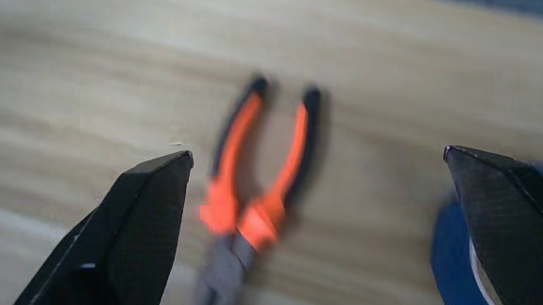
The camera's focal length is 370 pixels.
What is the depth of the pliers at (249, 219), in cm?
19.9
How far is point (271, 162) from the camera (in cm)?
21.7
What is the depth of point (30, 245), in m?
0.194
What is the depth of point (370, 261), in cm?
19.6
